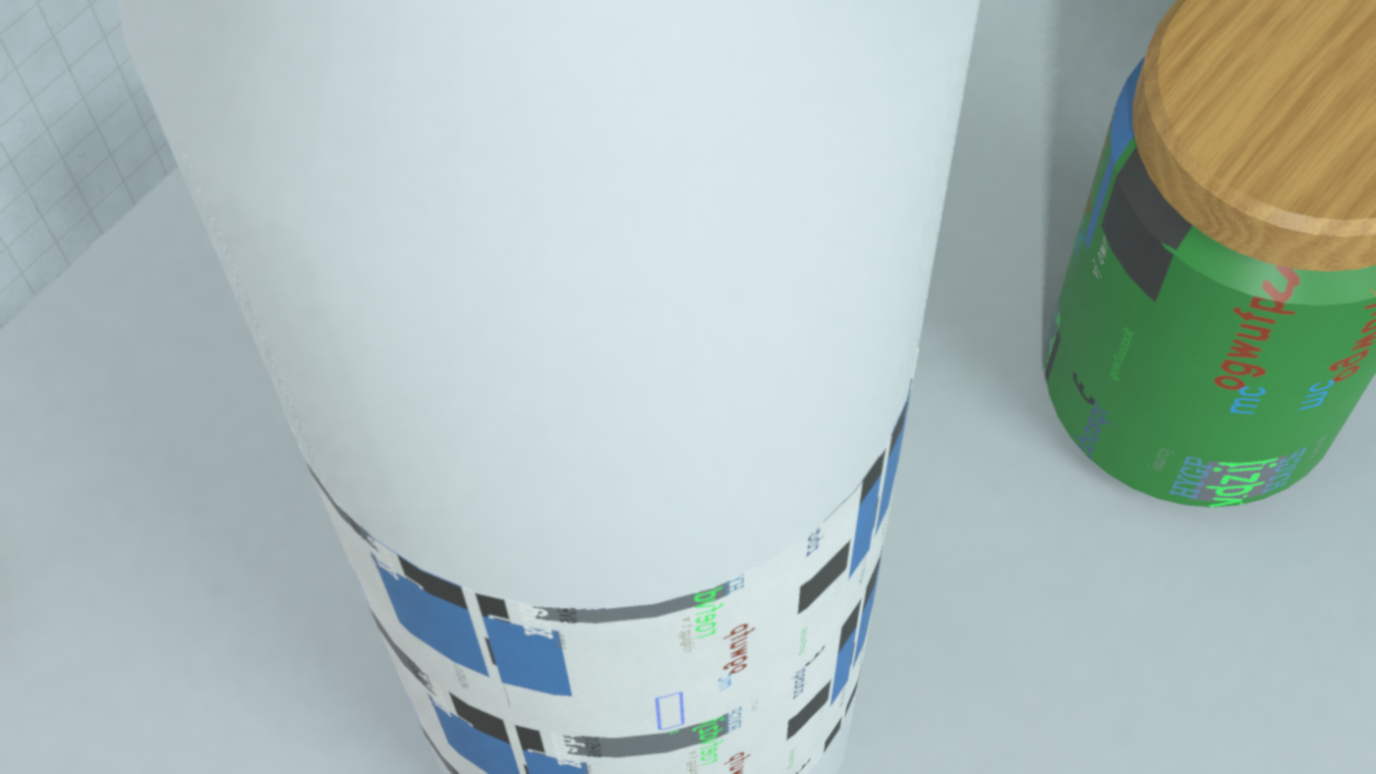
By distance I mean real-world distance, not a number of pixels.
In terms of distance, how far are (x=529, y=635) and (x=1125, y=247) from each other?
0.157m

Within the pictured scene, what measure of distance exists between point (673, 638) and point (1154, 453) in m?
0.174

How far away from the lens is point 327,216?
0.174 metres

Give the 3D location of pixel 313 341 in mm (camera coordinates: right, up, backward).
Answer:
(-39, 5, -198)

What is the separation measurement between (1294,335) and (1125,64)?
0.147m

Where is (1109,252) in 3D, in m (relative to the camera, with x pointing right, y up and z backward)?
(0.080, 0.025, -0.363)

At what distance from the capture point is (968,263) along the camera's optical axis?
447 mm

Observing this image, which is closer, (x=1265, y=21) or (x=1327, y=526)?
(x=1265, y=21)

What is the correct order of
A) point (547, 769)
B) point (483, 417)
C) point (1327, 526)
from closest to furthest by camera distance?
point (483, 417) → point (547, 769) → point (1327, 526)

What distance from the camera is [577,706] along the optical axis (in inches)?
10.80

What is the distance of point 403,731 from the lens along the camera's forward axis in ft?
1.296

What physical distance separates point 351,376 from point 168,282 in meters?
0.264

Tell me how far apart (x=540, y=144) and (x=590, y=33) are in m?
0.011

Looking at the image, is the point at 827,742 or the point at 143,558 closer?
the point at 827,742

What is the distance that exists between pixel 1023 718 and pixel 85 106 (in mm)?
516

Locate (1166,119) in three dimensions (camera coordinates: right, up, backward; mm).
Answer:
(83, 46, -331)

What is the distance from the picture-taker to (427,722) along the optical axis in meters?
0.328

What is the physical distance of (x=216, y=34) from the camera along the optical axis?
17.2cm

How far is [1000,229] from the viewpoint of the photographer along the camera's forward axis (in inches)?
17.76

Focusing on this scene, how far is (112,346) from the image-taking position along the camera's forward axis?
0.440m

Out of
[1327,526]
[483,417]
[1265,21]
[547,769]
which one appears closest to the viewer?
[483,417]

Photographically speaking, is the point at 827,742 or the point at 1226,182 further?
the point at 827,742

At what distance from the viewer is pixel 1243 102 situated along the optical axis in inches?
13.08
